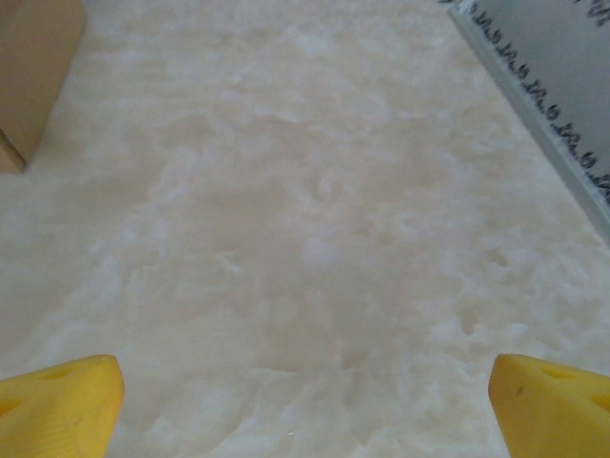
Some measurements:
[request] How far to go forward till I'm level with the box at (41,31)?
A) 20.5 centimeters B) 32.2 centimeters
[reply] A
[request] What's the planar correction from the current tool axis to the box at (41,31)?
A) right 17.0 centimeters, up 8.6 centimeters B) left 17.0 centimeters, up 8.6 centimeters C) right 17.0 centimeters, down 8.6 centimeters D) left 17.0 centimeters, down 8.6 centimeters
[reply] B
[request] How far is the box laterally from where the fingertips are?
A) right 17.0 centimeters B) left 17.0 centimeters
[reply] B
